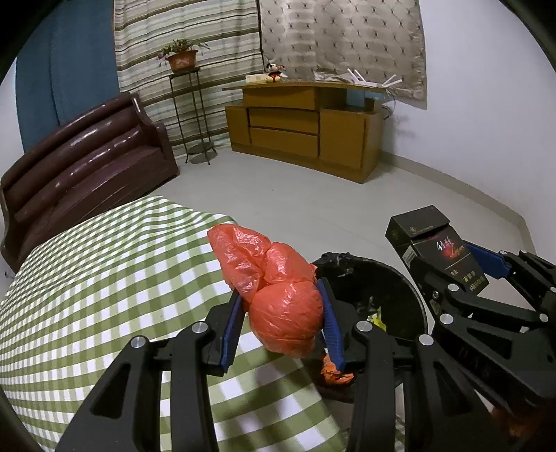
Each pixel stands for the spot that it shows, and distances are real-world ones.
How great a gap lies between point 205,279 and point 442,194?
1669 millimetres

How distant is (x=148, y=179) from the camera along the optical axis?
1442 millimetres

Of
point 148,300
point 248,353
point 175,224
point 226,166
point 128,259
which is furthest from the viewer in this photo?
point 226,166

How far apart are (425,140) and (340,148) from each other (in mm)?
723

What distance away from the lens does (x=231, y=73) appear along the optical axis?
5.188 feet

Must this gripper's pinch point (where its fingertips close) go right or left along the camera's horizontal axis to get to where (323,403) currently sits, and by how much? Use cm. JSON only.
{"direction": "right", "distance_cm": 2.7}

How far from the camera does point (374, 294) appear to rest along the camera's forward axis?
12.96 inches

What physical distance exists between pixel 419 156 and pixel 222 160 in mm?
1659

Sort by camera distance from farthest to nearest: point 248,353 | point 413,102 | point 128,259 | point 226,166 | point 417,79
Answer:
point 226,166
point 413,102
point 417,79
point 128,259
point 248,353

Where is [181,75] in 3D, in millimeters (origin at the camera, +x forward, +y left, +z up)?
(1272, 834, 1325)

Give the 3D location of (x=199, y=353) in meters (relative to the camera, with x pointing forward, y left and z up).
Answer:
(0.064, 0.029, -0.043)

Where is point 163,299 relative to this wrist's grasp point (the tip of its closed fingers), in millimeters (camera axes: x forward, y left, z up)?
(41, 109, -26)

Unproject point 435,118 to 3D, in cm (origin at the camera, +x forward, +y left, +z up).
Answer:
(104.3, -109.5, 81.8)

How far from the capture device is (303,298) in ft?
0.326

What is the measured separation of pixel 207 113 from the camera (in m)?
1.719

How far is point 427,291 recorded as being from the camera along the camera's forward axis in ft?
0.370

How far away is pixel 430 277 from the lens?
0.113 m

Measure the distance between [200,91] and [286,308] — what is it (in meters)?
2.088

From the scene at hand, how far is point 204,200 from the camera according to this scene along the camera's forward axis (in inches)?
52.27

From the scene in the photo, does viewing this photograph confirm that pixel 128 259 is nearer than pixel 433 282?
No

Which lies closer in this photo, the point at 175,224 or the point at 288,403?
the point at 288,403

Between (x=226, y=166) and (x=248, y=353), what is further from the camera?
(x=226, y=166)

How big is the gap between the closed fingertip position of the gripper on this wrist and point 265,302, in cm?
3.0

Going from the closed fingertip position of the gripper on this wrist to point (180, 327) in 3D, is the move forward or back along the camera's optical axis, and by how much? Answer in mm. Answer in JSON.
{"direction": "forward", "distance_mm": 21}

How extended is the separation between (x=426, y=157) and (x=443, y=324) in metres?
1.735

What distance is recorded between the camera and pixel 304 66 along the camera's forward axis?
138.4 centimetres

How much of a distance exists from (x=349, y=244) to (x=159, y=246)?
87.7 centimetres
